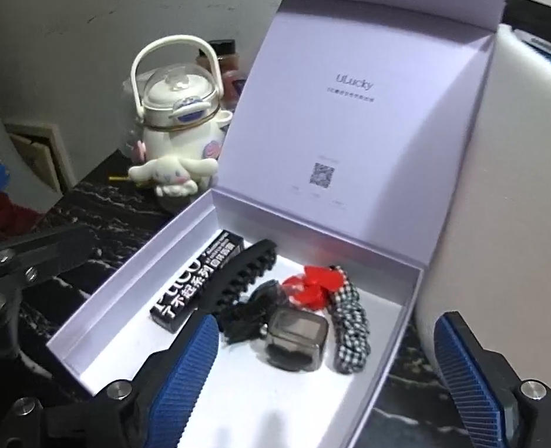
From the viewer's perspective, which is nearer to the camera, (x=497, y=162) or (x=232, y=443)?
(x=497, y=162)

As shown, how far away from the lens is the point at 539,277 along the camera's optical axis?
0.541 feet

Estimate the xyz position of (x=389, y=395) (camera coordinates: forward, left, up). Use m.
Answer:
(0.256, -0.087, -0.138)

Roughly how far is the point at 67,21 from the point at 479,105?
32.21 inches

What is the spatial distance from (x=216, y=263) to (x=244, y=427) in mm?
151

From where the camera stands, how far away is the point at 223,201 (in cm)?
36.2

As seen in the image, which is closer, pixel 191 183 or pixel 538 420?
pixel 538 420

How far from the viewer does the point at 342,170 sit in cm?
30.3

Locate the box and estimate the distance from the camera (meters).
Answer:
[245, 423], 0.244 meters

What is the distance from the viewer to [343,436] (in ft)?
0.755

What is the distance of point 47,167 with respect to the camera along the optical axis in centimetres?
90.6

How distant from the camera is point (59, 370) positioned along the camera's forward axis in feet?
0.888

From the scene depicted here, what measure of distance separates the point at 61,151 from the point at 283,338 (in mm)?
942

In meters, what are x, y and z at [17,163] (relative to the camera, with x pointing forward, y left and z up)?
(0.805, 0.719, 0.159)

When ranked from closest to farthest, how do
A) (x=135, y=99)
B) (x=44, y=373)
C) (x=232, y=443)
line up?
(x=232, y=443)
(x=44, y=373)
(x=135, y=99)

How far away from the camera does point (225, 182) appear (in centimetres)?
35.4

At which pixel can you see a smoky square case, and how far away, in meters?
(292, 337), 0.251 meters

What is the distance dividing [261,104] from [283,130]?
1.51 inches

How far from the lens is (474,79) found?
0.253 metres
